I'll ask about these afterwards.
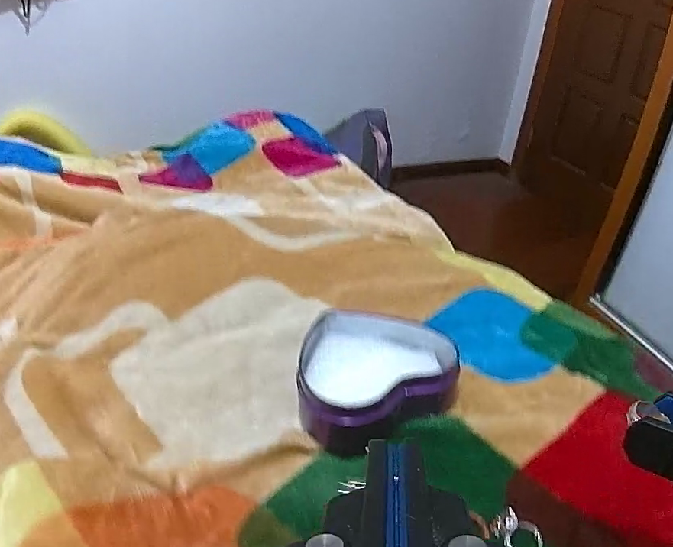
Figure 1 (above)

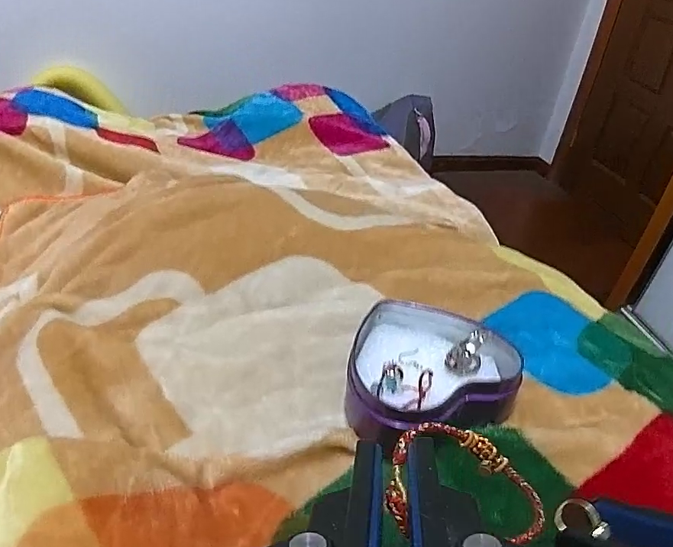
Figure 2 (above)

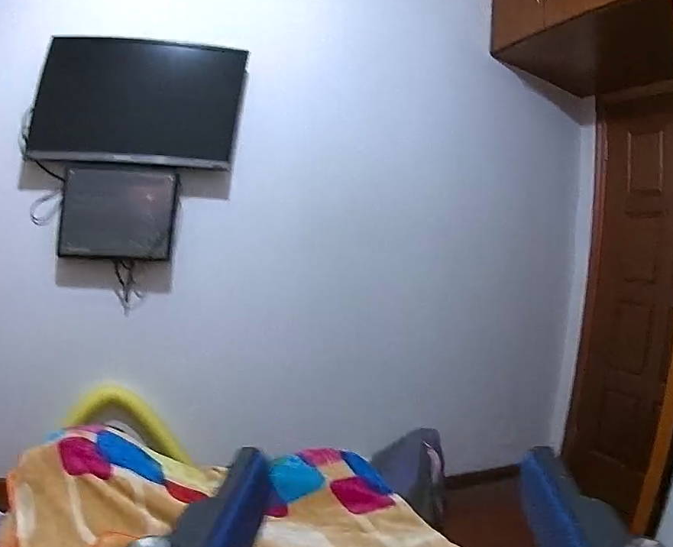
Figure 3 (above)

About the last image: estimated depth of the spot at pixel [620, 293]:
74.4 inches
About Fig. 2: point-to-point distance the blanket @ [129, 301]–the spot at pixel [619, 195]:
79.6 inches
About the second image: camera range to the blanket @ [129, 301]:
12.0 inches
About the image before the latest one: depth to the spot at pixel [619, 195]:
69.3 inches
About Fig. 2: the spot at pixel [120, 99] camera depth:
50.2 inches
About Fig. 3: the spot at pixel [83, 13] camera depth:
52.9 inches
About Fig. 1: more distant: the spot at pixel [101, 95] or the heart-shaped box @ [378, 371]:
The spot at pixel [101, 95]
